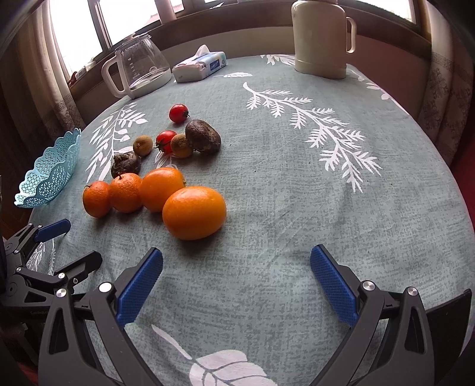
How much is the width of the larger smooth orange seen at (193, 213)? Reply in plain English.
Looks like 1.7in.

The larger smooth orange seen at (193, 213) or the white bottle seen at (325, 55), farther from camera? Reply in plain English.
My answer is the white bottle.

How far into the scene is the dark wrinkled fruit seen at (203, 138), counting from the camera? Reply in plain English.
I'd estimate 6.5in.

